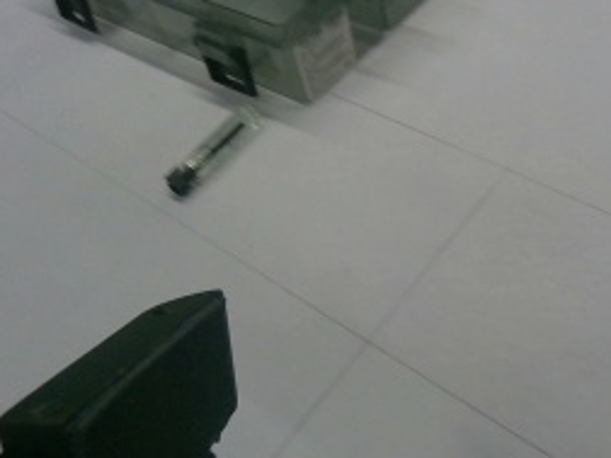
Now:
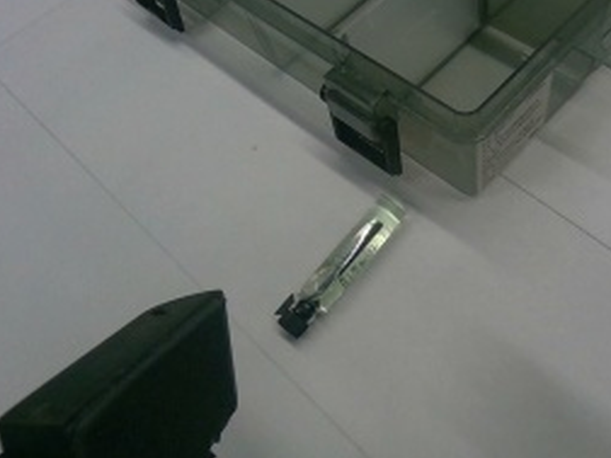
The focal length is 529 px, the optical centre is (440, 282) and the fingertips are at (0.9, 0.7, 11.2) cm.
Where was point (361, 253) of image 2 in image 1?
[230, 140]
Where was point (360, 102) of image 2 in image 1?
[216, 37]
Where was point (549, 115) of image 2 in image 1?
[358, 53]
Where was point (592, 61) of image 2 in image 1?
[382, 12]
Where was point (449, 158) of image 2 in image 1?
[287, 77]
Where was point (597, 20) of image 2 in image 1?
out of view
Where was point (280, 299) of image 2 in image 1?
[167, 169]
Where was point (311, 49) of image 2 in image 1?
[180, 10]
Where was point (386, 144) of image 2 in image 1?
[239, 66]
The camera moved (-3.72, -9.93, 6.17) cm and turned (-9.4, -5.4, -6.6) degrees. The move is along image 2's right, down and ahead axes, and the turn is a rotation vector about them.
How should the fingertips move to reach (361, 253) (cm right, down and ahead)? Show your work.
In image 1: (230, 140)
Lens distortion: small
With the camera's turn undone = (230, 140) rotated by (9.4, 5.4, 6.6) degrees = (298, 26)
Disparity in y = 26 - 253 = -227 px
Pixels from centre = 26 - 282 = -256 px
Depth = (focal length × move down - pixels from centre × move ahead) / disparity = (529 × (-9.93) - (-256) × 6.17) / (-227) = (-5252.97 - (-1579.52)) / (-227) = -3673.45 / (-227) = 16.2 cm
Right of the camera = (x - centre x) × depth / focal length = (361 - 440) × 16.2 / 529 = -2.4 cm
Down from the camera = (y - centre y) × depth / focal length = (253 - 282) × 16.2 / 529 = -0.9 cm
From the fingertips = (right, down, depth) - fingertips = (-2.4, -0.9, 16.2) - (0.9, 0.7, 11.2) = (-3.3, -1.6, 5.0) cm
Would closing now pinch that exact spot? no
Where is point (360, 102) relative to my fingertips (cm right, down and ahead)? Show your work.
In image 1: (216, 37)
Lens distortion: small
With the camera's turn undone = (216, 37) rotated by (9.4, 5.4, 6.6) degrees = (290, -91)
Disparity in y = -91 - 102 = -193 px
Pixels from centre = -91 - 282 = -373 px
Depth = (focal length × move down - pixels from centre × move ahead) / disparity = (529 × (-9.93) - (-373) × 6.17) / (-193) = (-5252.97 - (-2301.41)) / (-193) = -2951.56 / (-193) = 15.3 cm
Right of the camera = (x - centre x) × depth / focal length = (360 - 440) × 15.3 / 529 = -2.3 cm
Down from the camera = (y - centre y) × depth / focal length = (102 - 282) × 15.3 / 529 = -5.2 cm
From the fingertips = (right, down, depth) - fingertips = (-2.3, -5.2, 15.3) - (0.9, 0.7, 11.2) = (-3.2, -5.9, 4.1) cm
Would closing now pinch that exact spot? no
